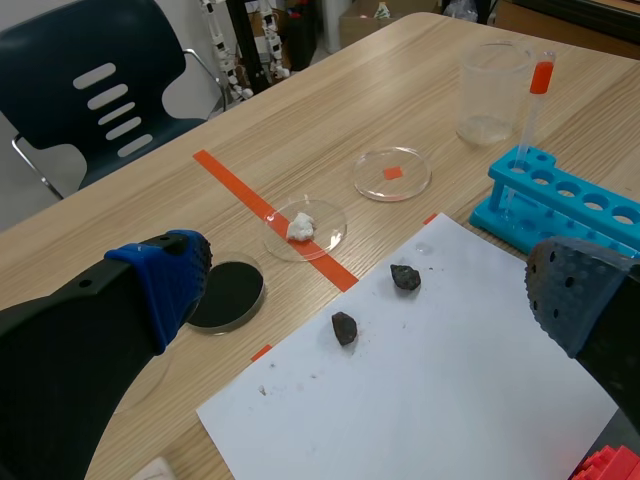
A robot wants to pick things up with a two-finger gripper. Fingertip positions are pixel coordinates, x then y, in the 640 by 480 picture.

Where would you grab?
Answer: [[286, 225], [322, 237]]

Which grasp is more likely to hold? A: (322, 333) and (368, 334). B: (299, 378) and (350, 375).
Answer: A

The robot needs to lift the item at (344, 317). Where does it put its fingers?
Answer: [[322, 333], [369, 327]]

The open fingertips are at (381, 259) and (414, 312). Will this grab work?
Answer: Yes

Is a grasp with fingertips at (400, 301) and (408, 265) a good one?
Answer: Yes

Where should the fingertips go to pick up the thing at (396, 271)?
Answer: [[396, 308], [412, 258]]

